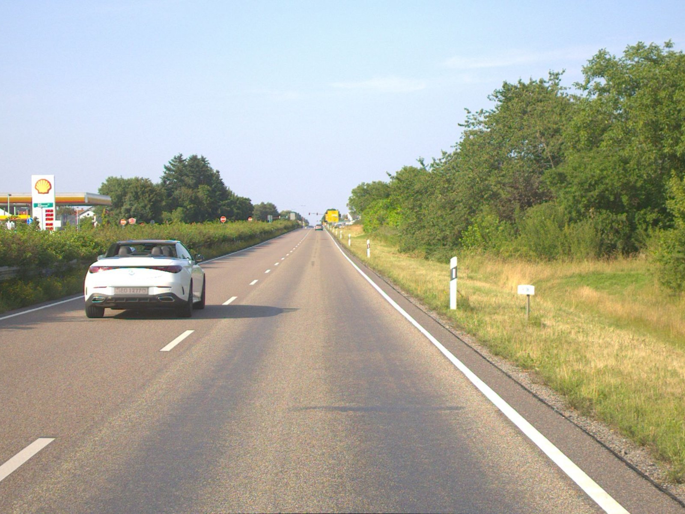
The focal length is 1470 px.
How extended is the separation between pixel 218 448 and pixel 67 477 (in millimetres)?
1709

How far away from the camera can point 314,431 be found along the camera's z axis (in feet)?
36.9

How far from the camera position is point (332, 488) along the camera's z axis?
8.72m

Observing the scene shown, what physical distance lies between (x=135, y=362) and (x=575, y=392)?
5.49 m

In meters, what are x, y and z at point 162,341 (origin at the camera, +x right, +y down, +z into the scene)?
(-2.45, 1.15, 20.01)

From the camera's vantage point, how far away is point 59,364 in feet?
55.4

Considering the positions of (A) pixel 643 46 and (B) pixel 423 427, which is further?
(A) pixel 643 46

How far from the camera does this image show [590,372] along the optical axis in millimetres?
16468

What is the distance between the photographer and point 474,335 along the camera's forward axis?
22.5 meters

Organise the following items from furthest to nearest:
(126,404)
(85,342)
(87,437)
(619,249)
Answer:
(619,249) → (85,342) → (126,404) → (87,437)

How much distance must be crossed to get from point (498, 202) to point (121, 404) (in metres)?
65.5

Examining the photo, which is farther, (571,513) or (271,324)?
(271,324)

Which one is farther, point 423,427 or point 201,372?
point 201,372

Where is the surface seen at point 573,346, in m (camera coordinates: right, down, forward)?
(3.07, 1.18, 19.54)

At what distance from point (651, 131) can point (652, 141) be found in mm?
1087

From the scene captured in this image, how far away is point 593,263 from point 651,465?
2008 inches

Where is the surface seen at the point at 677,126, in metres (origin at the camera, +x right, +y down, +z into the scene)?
(15.61, -6.03, 68.34)

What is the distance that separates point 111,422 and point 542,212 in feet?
205

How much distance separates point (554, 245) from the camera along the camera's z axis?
6456cm

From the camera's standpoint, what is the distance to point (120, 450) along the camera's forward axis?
10297mm

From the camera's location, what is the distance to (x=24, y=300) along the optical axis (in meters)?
29.2

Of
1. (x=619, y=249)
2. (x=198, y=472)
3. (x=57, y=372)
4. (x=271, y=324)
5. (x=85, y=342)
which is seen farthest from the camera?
(x=619, y=249)

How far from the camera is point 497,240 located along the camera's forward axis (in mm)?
68425
